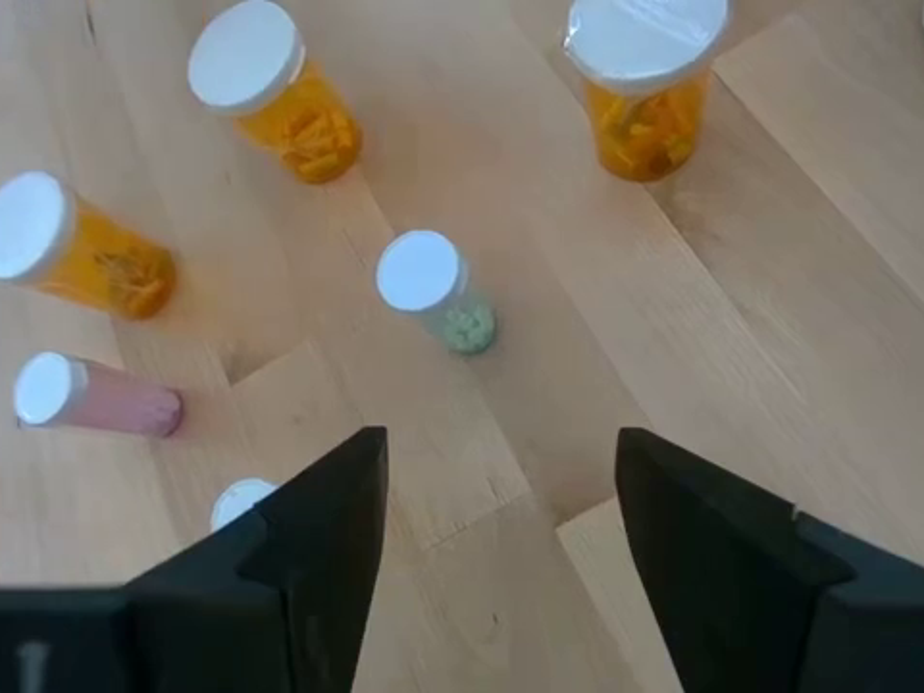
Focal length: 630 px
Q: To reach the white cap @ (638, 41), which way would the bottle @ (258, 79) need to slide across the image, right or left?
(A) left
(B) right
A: B
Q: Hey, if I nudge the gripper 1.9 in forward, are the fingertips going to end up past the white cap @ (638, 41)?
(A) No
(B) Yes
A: A
